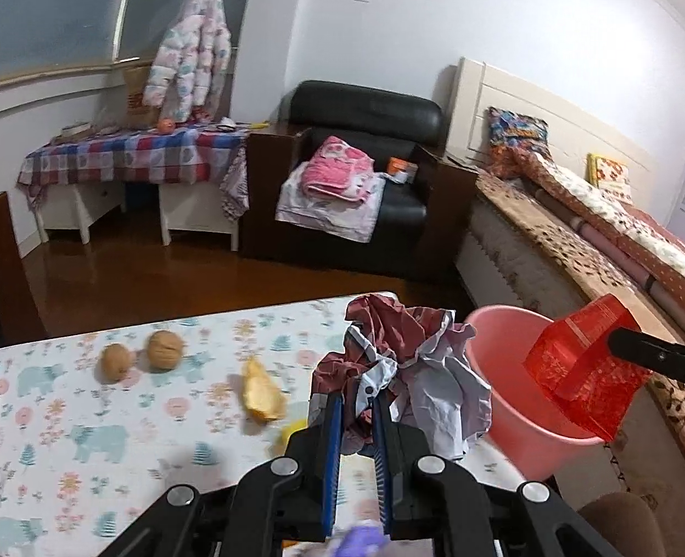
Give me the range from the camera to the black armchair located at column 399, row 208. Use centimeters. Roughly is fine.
131cm

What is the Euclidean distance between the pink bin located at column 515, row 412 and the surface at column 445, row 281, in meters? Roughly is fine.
1.28m

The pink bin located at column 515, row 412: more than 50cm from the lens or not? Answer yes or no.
No

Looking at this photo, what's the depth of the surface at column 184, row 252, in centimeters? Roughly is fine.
146cm

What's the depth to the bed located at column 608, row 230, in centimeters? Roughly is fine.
83cm

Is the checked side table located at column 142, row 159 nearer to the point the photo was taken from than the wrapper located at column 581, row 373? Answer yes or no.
No

